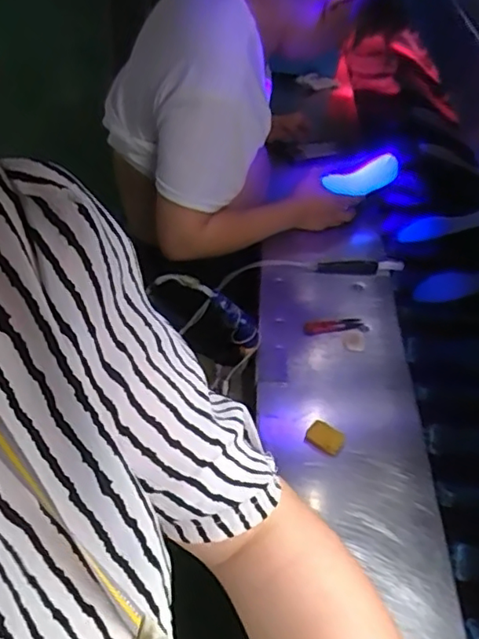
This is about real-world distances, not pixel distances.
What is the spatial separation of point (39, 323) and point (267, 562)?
0.195 meters

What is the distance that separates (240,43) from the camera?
1.012m

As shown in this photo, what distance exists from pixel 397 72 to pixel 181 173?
1249 millimetres

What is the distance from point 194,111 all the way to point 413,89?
115.6 centimetres

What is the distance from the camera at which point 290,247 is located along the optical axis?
3.866ft

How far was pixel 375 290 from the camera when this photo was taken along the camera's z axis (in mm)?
1121

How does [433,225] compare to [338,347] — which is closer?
[338,347]

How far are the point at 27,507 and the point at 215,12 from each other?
999 millimetres

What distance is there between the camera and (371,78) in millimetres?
2079

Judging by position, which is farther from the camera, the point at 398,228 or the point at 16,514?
the point at 398,228

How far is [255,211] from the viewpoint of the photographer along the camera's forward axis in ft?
3.785

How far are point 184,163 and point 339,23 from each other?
35.8 cm

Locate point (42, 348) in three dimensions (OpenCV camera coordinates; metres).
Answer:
(-0.073, 0.011, 0.215)

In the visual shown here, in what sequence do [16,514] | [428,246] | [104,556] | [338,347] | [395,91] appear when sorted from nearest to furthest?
[16,514]
[104,556]
[338,347]
[428,246]
[395,91]

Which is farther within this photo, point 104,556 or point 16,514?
point 104,556

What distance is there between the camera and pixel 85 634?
0.738ft

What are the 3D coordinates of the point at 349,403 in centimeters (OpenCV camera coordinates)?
(17.0, 13.0, 91.7)

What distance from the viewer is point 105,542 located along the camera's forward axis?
0.239 metres

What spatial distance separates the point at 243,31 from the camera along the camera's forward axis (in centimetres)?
101.3

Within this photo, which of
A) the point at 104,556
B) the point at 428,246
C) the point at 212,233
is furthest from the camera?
the point at 428,246

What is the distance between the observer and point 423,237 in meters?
1.317

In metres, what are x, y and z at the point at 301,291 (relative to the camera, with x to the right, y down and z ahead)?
(0.113, -0.050, 1.091)

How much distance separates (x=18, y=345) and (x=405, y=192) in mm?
1352
